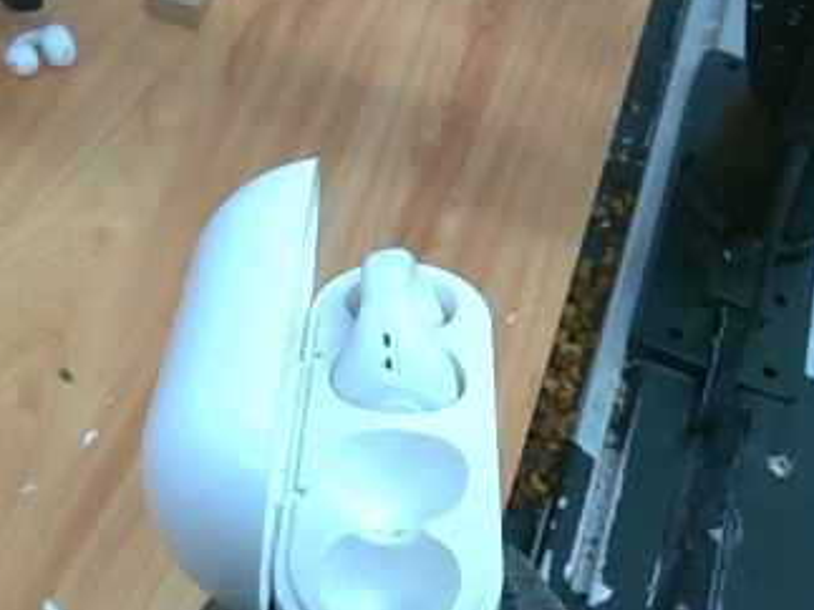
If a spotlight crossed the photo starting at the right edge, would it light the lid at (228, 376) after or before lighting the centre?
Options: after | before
after

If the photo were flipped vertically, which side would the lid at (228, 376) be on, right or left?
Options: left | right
left

